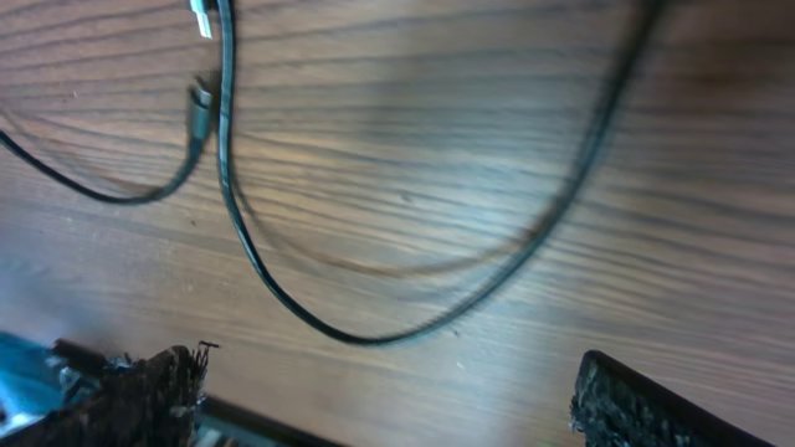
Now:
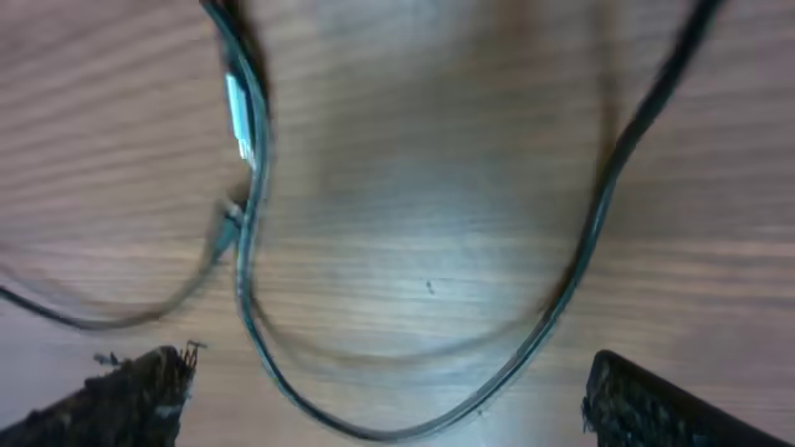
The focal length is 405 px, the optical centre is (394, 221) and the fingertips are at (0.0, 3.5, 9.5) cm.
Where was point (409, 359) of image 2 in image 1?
[389, 272]
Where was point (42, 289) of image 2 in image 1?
[65, 161]
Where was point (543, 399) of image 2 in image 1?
[519, 332]
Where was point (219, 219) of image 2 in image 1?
[192, 105]
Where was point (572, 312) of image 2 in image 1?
[555, 248]
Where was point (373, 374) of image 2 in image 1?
[355, 281]
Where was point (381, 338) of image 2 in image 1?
[362, 247]
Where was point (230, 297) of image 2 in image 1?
[219, 188]
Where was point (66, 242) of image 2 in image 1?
[72, 115]
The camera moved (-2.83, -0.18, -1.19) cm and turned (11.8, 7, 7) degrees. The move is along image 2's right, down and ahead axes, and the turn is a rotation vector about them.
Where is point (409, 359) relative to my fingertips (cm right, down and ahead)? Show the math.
Match in image 1: (389, 272)
Lens distortion: small
Corrected for the turn = (389, 272) rotated by (-11.8, -7, -7) degrees = (350, 364)
Disparity in x = 350 - 409 = -59 px
Pixels from centre = 350 - 394 = -44 px
Depth = (focal length * move right - pixels from centre * move ahead) / disparity = (405 * (-2.83) - (-44) * (-1.19)) / (-59) = (-1146.15 - 52.36) / (-59) = -1198.51 / (-59) = 20.3 cm
Right of the camera = (x - centre x) * depth / focal length = (409 - 394) * 20.3 / 405 = 0.8 cm
Down from the camera = (y - centre y) * depth / focal length = (359 - 221) * 20.3 / 405 = 6.9 cm
From the fingertips = (right, down, depth) - fingertips = (0.8, 6.9, 20.3) - (0.0, 3.5, 9.5) = (0.8, 3.4, 10.8) cm
Between the fingers? no
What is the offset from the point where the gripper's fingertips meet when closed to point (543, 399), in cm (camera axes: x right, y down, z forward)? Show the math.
Match in image 1: (519, 332)
Lens distortion: small
Corrected for the turn = (519, 332) rotated by (-11.8, -7, -7) degrees = (492, 408)
Disparity in x = 492 - 543 = -51 px
Pixels from centre = 492 - 394 = 98 px
Depth = (focal length * move right - pixels from centre * move ahead) / disparity = (405 * (-2.83) - 98 * (-1.19)) / (-51) = (-1146.15 - (-116.62)) / (-51) = -1029.53 / (-51) = 20.2 cm
Right of the camera = (x - centre x) * depth / focal length = (543 - 394) * 20.2 / 405 = 7.4 cm
Down from the camera = (y - centre y) * depth / focal length = (399 - 221) * 20.2 / 405 = 8.9 cm
From the fingertips = (right, down, depth) - fingertips = (7.4, 8.9, 20.2) - (0.0, 3.5, 9.5) = (7.4, 5.4, 10.7) cm
Between the fingers? no
